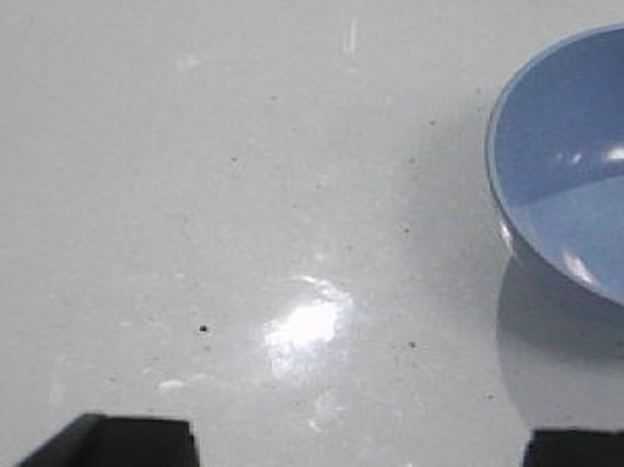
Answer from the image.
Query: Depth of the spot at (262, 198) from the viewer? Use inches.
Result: 16.4 inches.
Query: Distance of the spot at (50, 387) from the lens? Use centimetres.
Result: 37.1 centimetres.
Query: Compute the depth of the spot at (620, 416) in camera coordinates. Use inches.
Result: 13.8 inches.
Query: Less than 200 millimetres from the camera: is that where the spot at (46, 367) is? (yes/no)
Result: No.
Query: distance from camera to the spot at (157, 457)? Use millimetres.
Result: 107 millimetres.
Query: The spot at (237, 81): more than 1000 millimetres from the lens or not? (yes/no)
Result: No.
